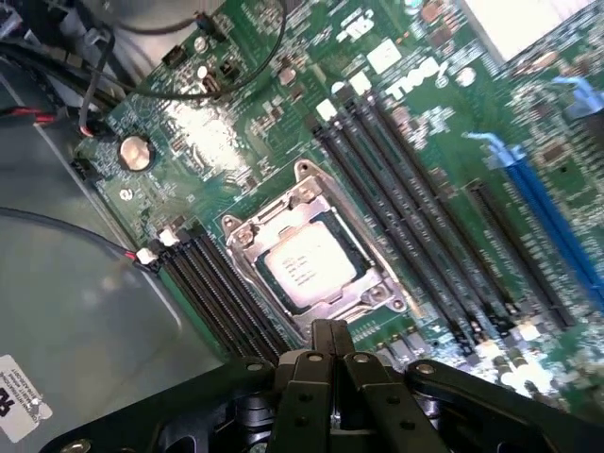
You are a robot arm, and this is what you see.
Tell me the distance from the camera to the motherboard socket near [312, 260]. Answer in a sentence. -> It's 21.1 centimeters away.
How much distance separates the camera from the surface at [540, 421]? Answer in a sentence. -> The depth is 7.8 centimeters.
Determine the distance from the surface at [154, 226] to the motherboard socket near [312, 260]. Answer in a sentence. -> It comes to 10.5 centimeters.
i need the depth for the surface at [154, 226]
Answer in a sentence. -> That's 23.7 centimeters.
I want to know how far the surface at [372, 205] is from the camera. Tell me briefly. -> Roughly 20.2 centimeters.
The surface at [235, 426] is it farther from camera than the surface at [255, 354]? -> nope
